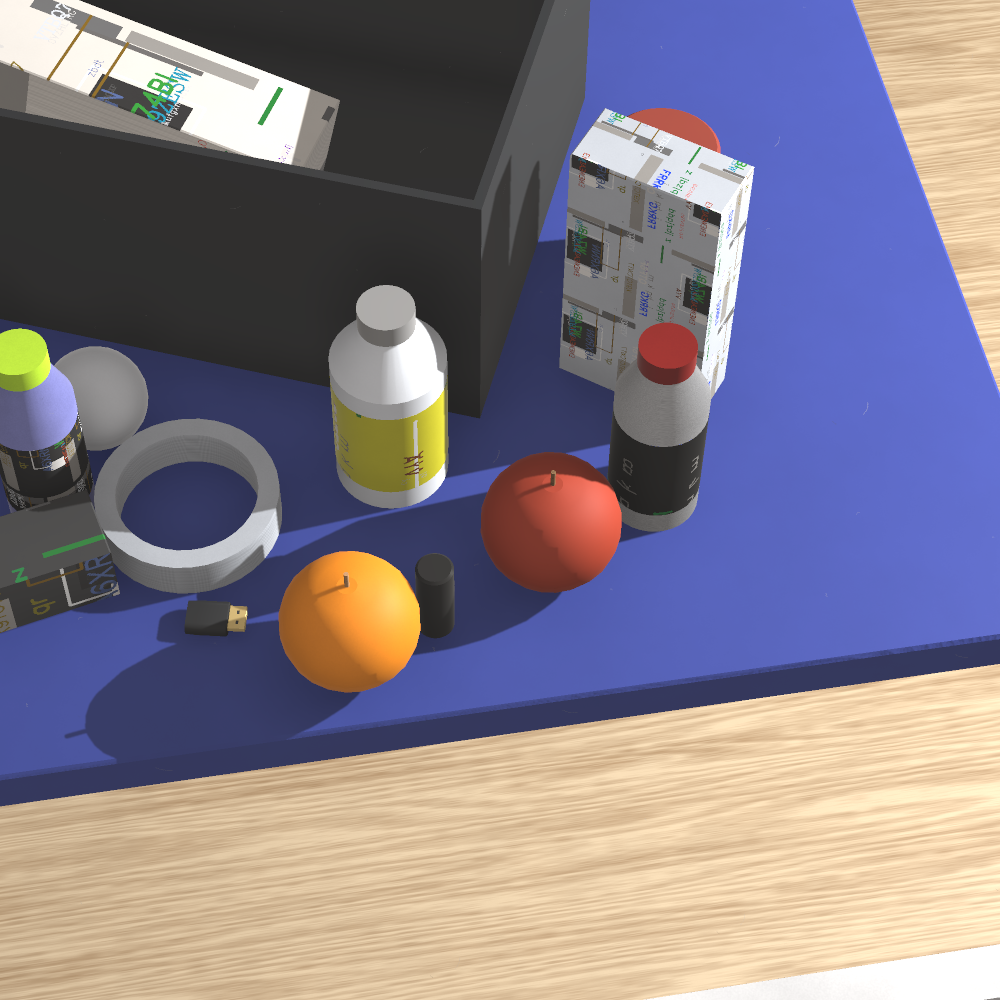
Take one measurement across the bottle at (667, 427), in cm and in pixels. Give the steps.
True size ≈ 4.8 cm
Edges: (612, 422), (706, 431)
Apparent size = sqrt((706 - 612)^2 + (431 - 422)^2) = 94 px
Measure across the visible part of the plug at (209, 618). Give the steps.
True size ≈ 3.1 cm
Edges: (186, 617), (246, 620)
Apparent size = sqrt((246 - 186)^2 + (620 - 617)^2) = 60 px
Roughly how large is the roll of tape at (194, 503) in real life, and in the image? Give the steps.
True size ≈ 9.7 cm
Edges: (104, 534), (277, 476)
Apparent size = sqrt((277 - 104)^2 + (534 - 476)^2) = 182 px
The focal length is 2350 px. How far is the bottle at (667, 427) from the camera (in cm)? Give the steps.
Distance from the camera = focal length * true size / apparent size = 2350 * 4.8 / 94 = 120.0 cm
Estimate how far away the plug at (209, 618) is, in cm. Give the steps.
Distance from the camera = focal length * true size / apparent size = 2350 * 3.1 / 60 = 121.4 cm
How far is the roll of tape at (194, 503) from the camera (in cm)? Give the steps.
Distance from the camera = focal length * true size / apparent size = 2350 * 9.7 / 182 = 125.2 cm
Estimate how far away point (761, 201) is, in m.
1.41
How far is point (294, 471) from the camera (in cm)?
128.6
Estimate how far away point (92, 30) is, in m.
1.30
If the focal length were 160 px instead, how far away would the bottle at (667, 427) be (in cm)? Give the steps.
Distance from the camera = focal length * true size / apparent size = 160 * 4.8 / 94 = 8.2 cm
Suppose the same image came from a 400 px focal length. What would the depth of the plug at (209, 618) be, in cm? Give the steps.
Distance from the camera = focal length * true size / apparent size = 400 * 3.1 / 60 = 20.7 cm
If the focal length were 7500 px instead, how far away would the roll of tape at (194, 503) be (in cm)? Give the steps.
Distance from the camera = focal length * true size / apparent size = 7500 * 9.7 / 182 = 399.7 cm
